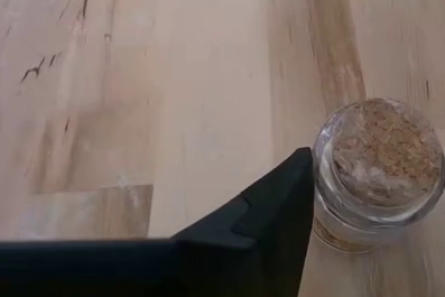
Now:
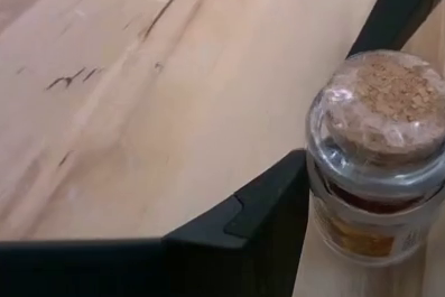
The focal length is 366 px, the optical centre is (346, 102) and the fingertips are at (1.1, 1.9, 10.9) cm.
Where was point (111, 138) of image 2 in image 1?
[96, 99]
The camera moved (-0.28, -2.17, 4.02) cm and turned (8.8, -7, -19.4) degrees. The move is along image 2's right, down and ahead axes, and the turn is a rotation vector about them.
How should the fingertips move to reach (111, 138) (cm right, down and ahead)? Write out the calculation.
Match in image 1: (96, 99)
Lens distortion: small
Without the rotation = (96, 99) rotated by (-8.8, 7, 19.4) degrees = (162, 83)
Disparity in y = 83 - 138 = -55 px
Pixels from centre = 83 - 102 = -19 px
Depth = (focal length * move down - pixels from centre * move ahead) / disparity = (366 * (-2.17) - (-19) * 4.02) / (-55) = (-794.22 - (-76.38)) / (-55) = -717.84 / (-55) = 13.1 cm
Right of the camera = (x - centre x) * depth / focal length = (111 - 346) * 13.1 / 366 = -8.4 cm
Down from the camera = (y - centre y) * depth / focal length = (138 - 102) * 13.1 / 366 = 1.3 cm
Offset = (right, down, depth) - fingertips = (-8.4, 1.3, 13.1) - (1.1, 1.9, 10.9) = (-9.5, -0.6, 2.2) cm
If I closed now, would that point be between the fingertips? no
